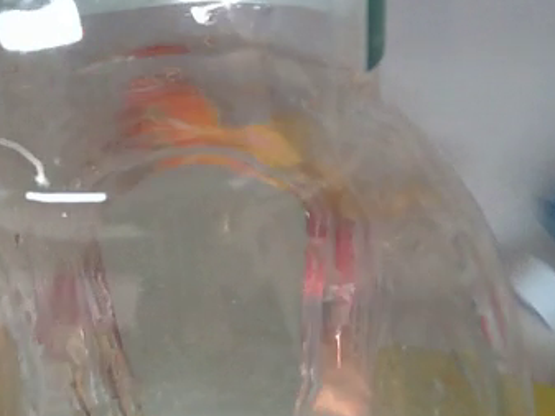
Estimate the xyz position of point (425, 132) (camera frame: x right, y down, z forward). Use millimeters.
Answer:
(94, -50, 431)

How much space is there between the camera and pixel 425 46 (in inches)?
17.52

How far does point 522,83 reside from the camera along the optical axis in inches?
16.76

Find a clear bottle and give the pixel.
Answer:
[175, 171]

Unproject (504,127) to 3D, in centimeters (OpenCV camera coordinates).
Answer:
(14.0, -5.1, 42.1)

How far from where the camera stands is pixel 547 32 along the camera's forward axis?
1.412ft

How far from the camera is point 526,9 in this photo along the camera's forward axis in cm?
43.7

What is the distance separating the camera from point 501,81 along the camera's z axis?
42.9 centimetres

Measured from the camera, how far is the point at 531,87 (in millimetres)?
424

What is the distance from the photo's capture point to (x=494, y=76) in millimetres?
430

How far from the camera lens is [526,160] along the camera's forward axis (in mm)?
414
